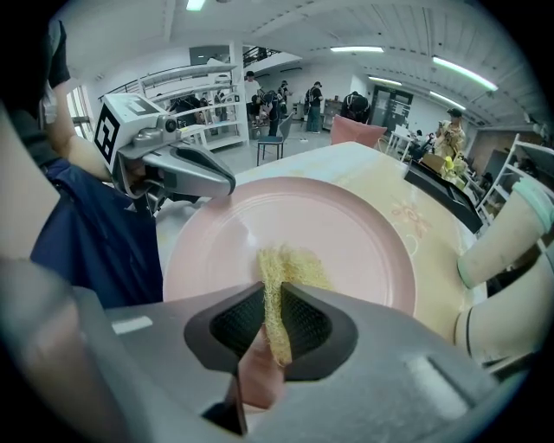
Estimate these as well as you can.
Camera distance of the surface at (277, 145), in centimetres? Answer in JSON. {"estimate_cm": 180.0}
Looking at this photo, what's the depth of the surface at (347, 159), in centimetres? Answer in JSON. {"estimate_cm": 36.1}
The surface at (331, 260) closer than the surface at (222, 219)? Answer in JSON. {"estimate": true}
